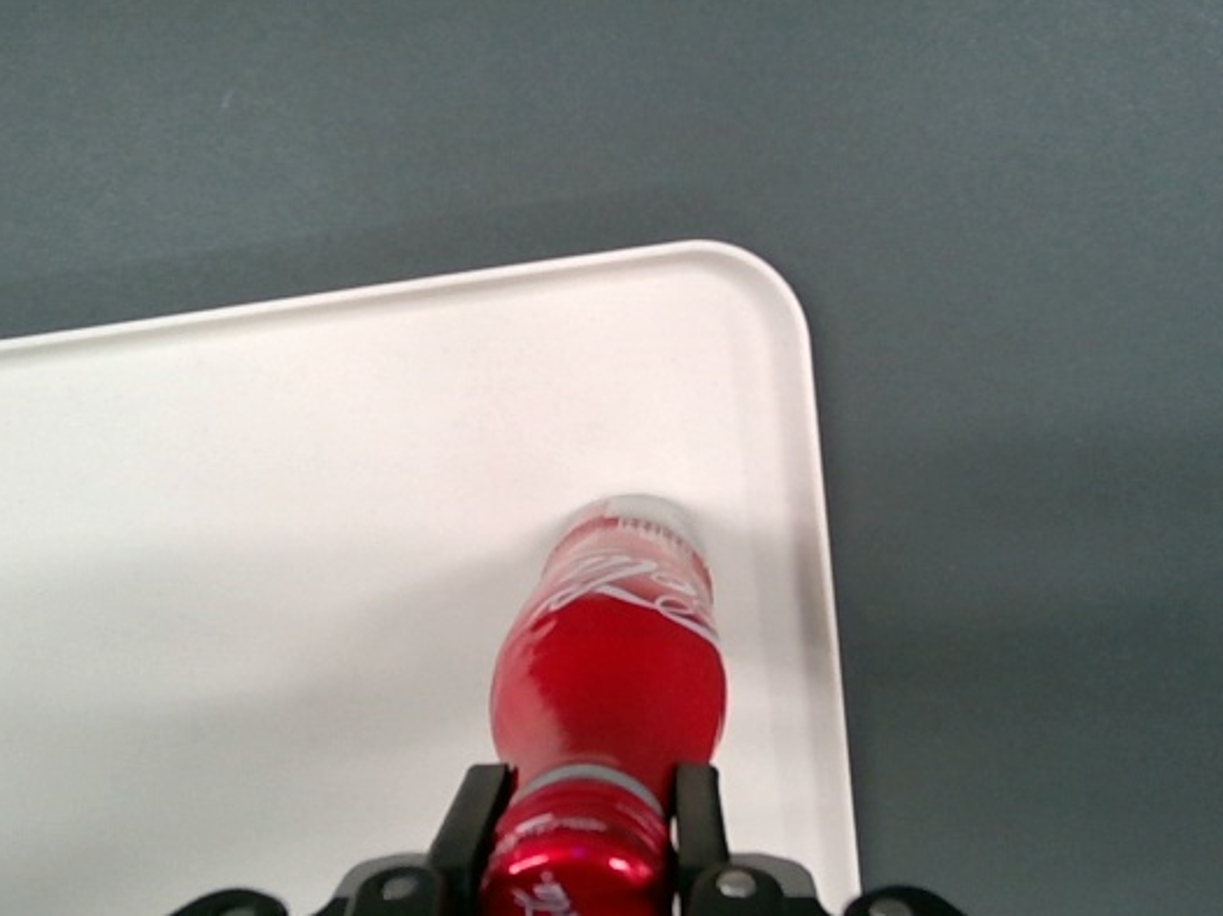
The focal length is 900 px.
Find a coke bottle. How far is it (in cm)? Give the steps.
Position in the image: (608, 691)
Edge pixels: (496, 747), (707, 758)
Size in pixels = √((707 - 496)² + (758 - 747)²) = 211 px
Real size ≈ 4.1 cm
Distance from the camera = focal length · real size / size in pixels = 900 · 4.1 / 211 = 17.5 cm
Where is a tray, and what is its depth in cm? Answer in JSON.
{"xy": [215, 559], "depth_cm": 30.7}
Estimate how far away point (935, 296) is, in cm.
28.8
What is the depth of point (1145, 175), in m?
0.28
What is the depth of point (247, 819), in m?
0.33
